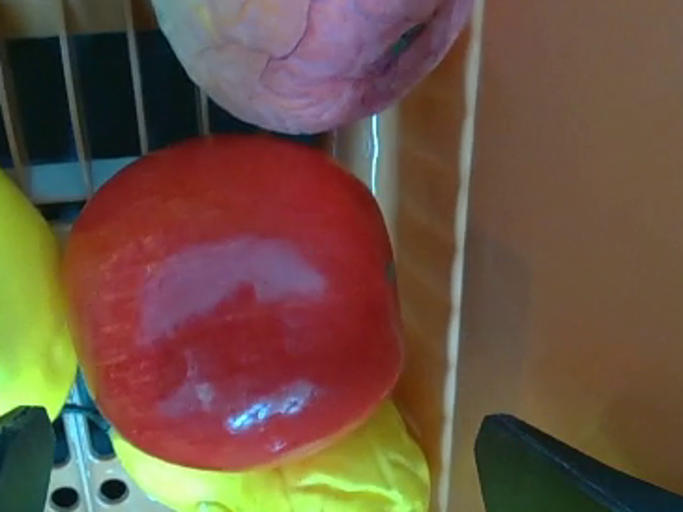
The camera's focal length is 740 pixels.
Input: Is the surface at [384, 27] less than 110 mm from the camera?
Output: No
Input: which one is more distant the red apple at pixel [232, 301] or the orange basket at pixel [653, 161]
Output: The more distant is the red apple.
Input: How far is the orange basket at pixel [653, 161] away from the red apple at pixel [232, 301]?
Output: The distance is about 78 mm.
Input: Distance from camera: which is greater, the surface at [167, 443] or the surface at [145, 496]?
Output: The surface at [145, 496] is farther.
Input: Estimate the real-world distance between the surface at [322, 270] and the surface at [435, 14].
Output: Approximately 53 mm.
Input: Depth to the surface at [435, 14], please.
Output: Estimated at 144 mm.
Input: Could you estimate how far the surface at [508, 217] is from the camera?
Output: Estimated at 164 mm.
Input: More than 400 mm between the camera and the surface at [322, 270]?
Output: No
